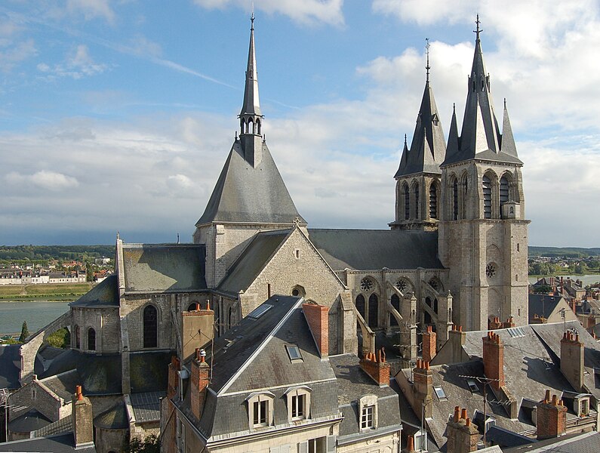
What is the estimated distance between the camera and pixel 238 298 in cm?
2206

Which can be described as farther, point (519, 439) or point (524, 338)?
point (524, 338)

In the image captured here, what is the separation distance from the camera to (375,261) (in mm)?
31672

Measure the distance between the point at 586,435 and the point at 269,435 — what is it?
7.84 metres

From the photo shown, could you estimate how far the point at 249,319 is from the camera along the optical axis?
16938 mm

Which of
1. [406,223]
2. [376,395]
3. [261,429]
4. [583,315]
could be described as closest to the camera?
[261,429]

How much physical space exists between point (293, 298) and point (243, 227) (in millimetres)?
12273

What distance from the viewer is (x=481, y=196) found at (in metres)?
32.4

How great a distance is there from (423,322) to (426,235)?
6.58 metres

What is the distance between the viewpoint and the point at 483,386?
18016mm

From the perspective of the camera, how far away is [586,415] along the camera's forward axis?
1861 centimetres

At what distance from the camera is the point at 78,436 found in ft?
51.1

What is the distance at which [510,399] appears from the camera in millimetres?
17562

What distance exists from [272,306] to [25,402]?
13.8 metres

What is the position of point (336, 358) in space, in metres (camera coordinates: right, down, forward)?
(1.18, 4.28, 16.52)

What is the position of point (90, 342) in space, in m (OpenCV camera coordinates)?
(-10.47, 5.78, 25.36)

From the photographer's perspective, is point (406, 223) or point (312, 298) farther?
point (406, 223)

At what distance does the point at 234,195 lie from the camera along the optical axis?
27.9m

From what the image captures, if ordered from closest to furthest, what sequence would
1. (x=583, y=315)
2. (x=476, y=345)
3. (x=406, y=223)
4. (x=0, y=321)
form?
1. (x=476, y=345)
2. (x=406, y=223)
3. (x=583, y=315)
4. (x=0, y=321)

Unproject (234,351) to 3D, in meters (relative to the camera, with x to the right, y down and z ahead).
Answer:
(-1.84, 3.50, 14.22)

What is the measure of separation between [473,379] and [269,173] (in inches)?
641

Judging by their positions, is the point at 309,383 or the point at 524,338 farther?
the point at 524,338

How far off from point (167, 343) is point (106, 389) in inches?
144
